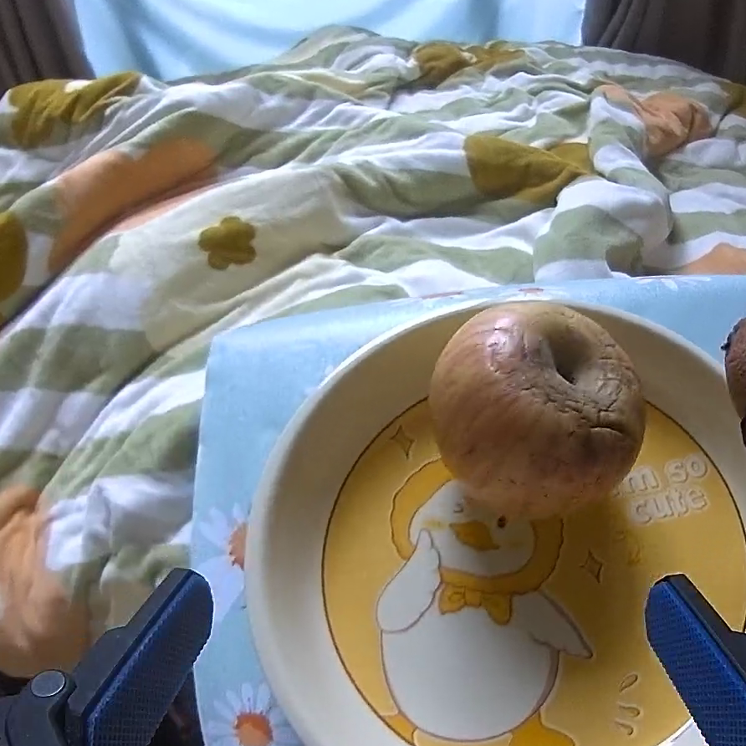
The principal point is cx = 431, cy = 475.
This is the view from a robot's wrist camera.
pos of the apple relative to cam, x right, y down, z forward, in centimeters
(2.9, -0.4, 13.8)

